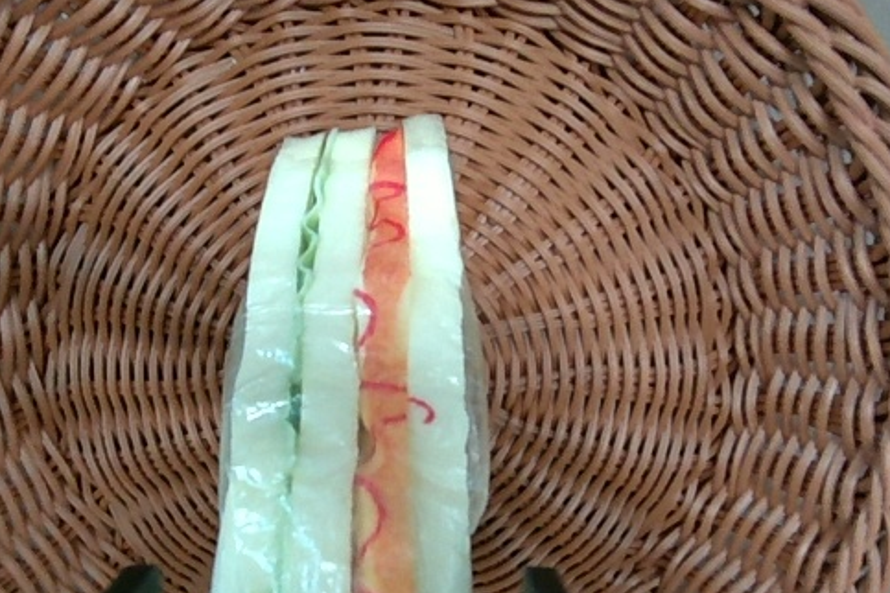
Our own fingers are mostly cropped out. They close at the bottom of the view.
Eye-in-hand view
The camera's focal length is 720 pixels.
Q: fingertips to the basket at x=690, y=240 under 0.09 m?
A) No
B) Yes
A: A
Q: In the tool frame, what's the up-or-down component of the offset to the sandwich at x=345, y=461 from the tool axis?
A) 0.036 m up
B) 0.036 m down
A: A
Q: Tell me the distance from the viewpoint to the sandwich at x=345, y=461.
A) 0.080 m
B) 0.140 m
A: B
